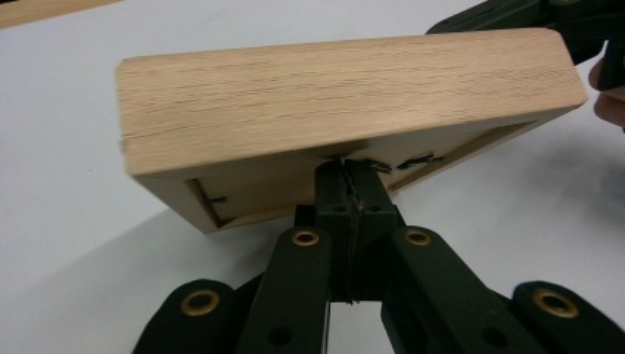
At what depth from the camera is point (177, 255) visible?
16.6 centimetres

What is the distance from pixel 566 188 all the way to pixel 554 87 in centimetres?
15.7

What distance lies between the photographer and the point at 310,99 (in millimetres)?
71

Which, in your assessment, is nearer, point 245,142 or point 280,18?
point 245,142

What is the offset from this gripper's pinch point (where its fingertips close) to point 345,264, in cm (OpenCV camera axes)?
(-0.2, 1.9, -3.5)

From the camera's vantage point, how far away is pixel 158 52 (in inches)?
10.72

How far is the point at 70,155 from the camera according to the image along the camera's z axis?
0.198 m

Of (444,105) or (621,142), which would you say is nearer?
(444,105)

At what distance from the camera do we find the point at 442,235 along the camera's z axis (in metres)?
0.188

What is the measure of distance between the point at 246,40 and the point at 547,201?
273mm

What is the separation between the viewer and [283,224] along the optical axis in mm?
182

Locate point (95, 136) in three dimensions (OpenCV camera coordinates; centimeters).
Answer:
(-14.3, -2.7, 20.9)

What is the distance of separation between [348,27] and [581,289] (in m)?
0.287

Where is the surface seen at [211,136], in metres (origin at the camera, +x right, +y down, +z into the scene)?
(-0.020, -0.008, 0.064)

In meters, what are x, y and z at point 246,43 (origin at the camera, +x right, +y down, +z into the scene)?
(-0.060, -0.122, 0.292)

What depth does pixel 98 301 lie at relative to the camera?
0.149m

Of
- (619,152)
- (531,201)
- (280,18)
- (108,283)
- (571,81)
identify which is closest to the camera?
(571,81)

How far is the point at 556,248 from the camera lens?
19.0 cm

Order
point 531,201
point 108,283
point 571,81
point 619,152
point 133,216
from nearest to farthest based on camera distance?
point 571,81 < point 108,283 < point 133,216 < point 531,201 < point 619,152

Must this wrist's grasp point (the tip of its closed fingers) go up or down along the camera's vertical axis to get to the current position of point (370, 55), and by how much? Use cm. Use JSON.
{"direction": "up", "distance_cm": 3.2}

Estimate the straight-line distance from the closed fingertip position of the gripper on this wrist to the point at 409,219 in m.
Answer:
0.097

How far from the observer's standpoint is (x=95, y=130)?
21.3 centimetres

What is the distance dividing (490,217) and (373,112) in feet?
0.538

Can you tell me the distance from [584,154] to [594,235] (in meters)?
0.077

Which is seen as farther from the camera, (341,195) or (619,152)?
(619,152)

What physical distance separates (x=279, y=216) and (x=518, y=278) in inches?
5.40

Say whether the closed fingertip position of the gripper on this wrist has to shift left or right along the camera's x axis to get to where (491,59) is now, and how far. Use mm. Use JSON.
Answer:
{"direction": "right", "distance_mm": 40}
